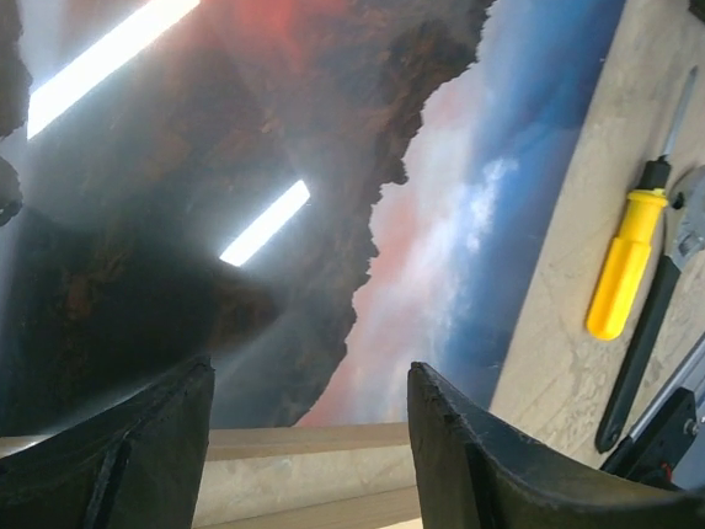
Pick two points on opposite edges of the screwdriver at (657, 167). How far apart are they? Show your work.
True span ~ 15.3 cm
Edges: (600, 339), (690, 70)
Apparent span = sqrt((690 - 600)**2 + (339 - 70)**2) = 284 px
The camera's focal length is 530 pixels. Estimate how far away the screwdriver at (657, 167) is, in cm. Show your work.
Depth = focal length * true span / apparent span = 530 * 15.3 / 284 = 28.6 cm
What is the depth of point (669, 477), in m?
0.419
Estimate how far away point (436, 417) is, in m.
0.106
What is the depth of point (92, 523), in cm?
7.2
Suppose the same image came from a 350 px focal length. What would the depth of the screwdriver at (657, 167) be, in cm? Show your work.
Depth = focal length * true span / apparent span = 350 * 15.3 / 284 = 18.9 cm
